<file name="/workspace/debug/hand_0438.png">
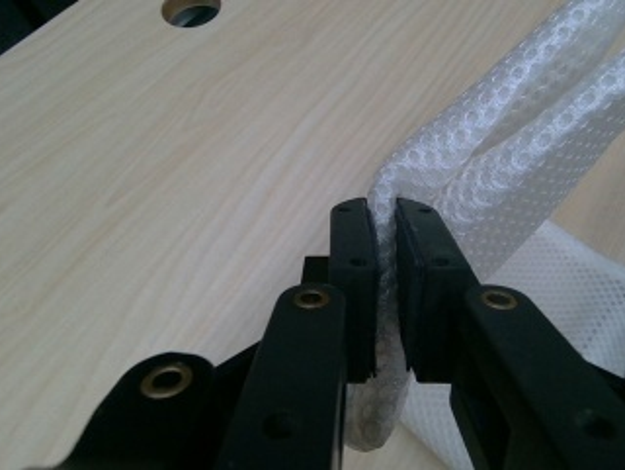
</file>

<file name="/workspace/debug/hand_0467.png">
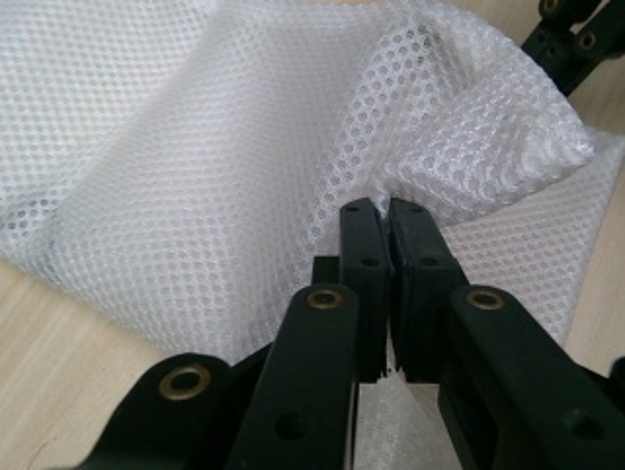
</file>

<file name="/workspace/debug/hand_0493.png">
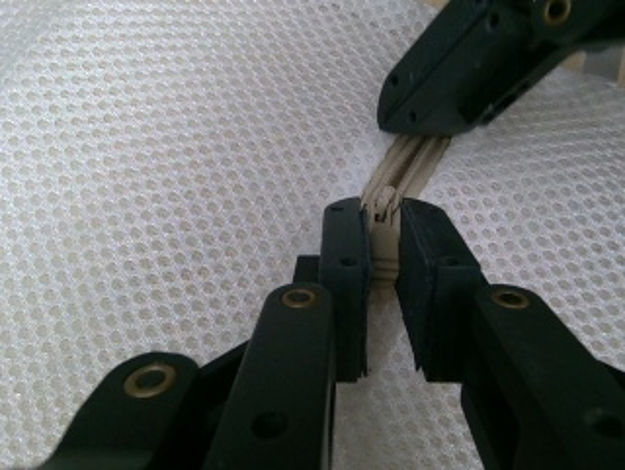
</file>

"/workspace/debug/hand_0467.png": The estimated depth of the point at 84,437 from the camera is 149 mm.
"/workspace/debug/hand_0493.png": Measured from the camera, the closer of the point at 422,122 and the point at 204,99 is the point at 422,122.
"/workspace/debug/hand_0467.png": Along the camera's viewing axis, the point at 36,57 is 184 mm out.
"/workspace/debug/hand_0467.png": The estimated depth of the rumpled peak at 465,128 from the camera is 118 mm.
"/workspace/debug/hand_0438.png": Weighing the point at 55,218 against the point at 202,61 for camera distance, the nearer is the point at 55,218.
